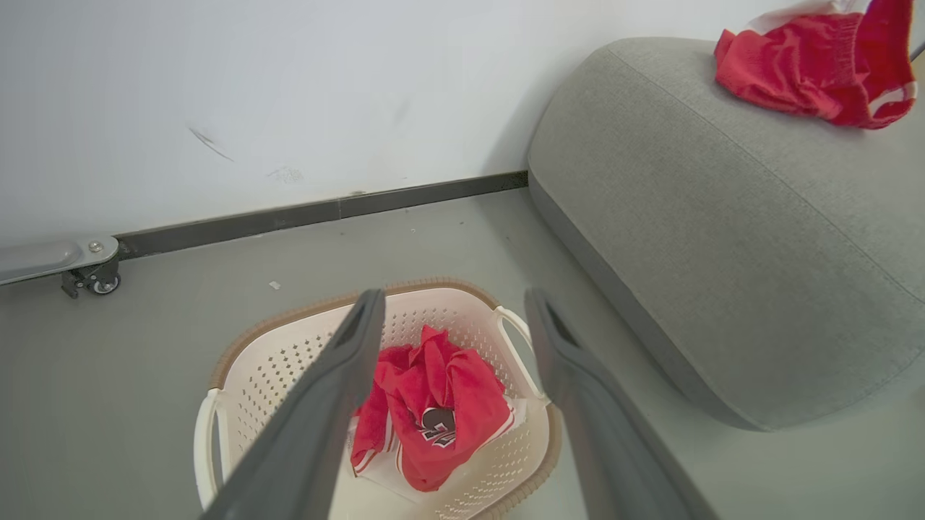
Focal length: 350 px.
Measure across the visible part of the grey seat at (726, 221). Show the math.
Physical size ≈ 43.1 cm
Opposite edges: (726, 93), (726, 422)
Apparent size = 422 - 93 = 329 px
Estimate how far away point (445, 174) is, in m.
0.69
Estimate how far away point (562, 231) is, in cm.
65.8
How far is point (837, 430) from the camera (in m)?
0.56
